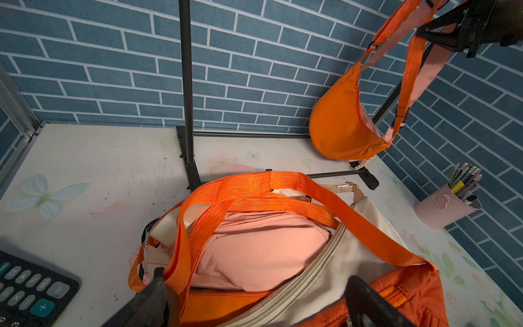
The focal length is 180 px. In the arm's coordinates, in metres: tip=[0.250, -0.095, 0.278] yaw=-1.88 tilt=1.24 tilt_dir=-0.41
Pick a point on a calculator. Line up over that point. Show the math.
Calculator: pixel (39, 287)
Where the gripper would land: (217, 321)
Gap right in the image ≈ -0.244 m
Gap up in the image ≈ 0.041 m
Image right, in the arm's axes = (cos(yaw), sin(yaw)) = (cos(-1.88), sin(-1.88)) = (-0.304, -0.953)
Image up, in the arm's axes = (-sin(yaw), cos(yaw)) = (0.953, -0.304)
Move = gap right × image right + gap up × image up = -0.244 × (-0.304, -0.953) + 0.041 × (0.953, -0.304) = (0.113, 0.220) m
New position = tip + move = (0.250, -0.095) + (0.113, 0.220) = (0.363, 0.125) m
Distance to move = √(0.113² + 0.220²) = 0.247 m
Already lined up (within 0.02 m)? 0.247 ≥ 0.02, so no
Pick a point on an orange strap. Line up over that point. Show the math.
Orange strap: pixel (224, 192)
Where the gripper would land: (217, 321)
Gap right in the image ≈ -0.013 m (measured parallel to the ground, though from here the point appears right of the landing spot)
Gap up in the image ≈ 0.144 m
Image right, in the arm's axes = (cos(yaw), sin(yaw)) = (cos(-1.88), sin(-1.88)) = (-0.304, -0.953)
Image up, in the arm's axes = (-sin(yaw), cos(yaw)) = (0.953, -0.304)
Move = gap right × image right + gap up × image up = -0.013 × (-0.304, -0.953) + 0.144 × (0.953, -0.304) = (0.141, -0.031) m
New position = tip + move = (0.250, -0.095) + (0.141, -0.031) = (0.391, -0.126) m
Distance to move = √(0.141² + (-0.031)²) = 0.144 m
Already lined up (within 0.02 m)? 0.144 ≥ 0.02, so no
